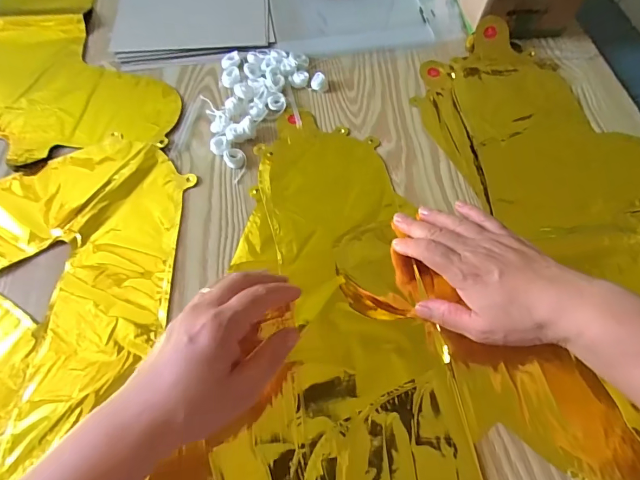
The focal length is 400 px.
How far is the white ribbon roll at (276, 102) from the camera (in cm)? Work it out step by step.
Edges: (276, 92), (276, 112)
Real size ≈ 2.3 cm
Apparent size = 112 - 92 = 20 px
Distance from the camera = focal length · real size / apparent size = 400 · 2.3 / 20 = 46.0 cm
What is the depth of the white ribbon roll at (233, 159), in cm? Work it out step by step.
Edges: (222, 158), (246, 158)
Real size ≈ 2.5 cm
Apparent size = 246 - 222 = 24 px
Distance from the camera = focal length · real size / apparent size = 400 · 2.5 / 24 = 41.7 cm
